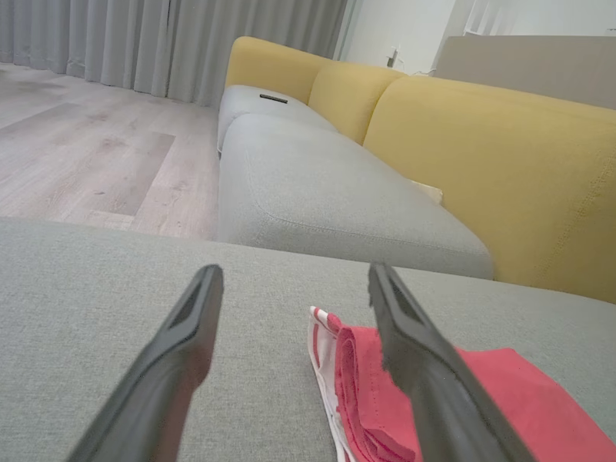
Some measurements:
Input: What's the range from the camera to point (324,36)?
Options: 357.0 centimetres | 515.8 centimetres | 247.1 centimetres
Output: 357.0 centimetres
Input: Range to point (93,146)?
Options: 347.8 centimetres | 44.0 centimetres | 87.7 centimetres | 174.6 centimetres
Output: 174.6 centimetres
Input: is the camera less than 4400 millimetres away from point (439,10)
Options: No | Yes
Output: Yes
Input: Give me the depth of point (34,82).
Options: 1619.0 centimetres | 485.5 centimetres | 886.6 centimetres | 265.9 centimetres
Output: 265.9 centimetres
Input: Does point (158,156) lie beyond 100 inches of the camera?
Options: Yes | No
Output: No
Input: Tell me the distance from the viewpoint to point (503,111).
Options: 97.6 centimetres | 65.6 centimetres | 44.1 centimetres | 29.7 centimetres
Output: 97.6 centimetres
